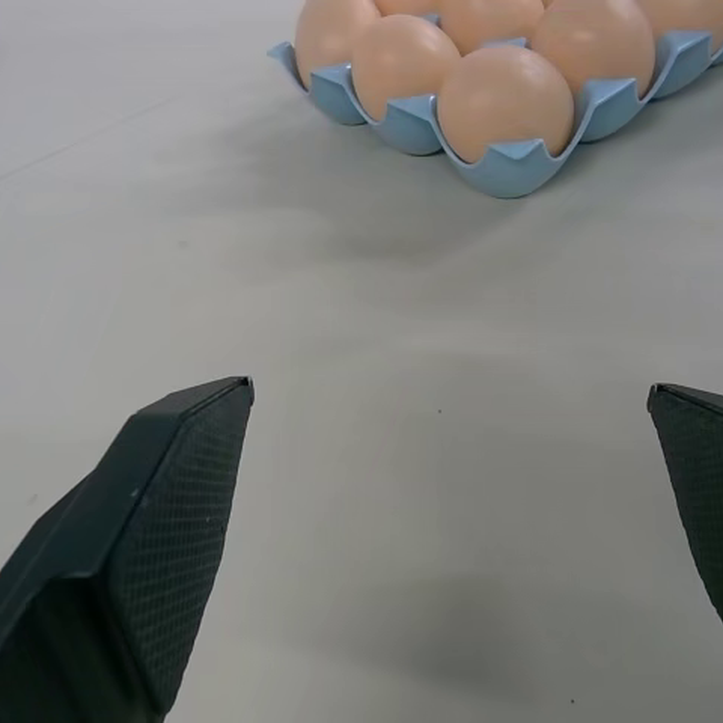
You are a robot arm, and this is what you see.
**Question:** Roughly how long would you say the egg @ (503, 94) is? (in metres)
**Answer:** 0.05 m.

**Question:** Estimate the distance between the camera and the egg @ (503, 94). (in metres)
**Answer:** 0.19 m.

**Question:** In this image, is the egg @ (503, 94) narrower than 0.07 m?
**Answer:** Yep.

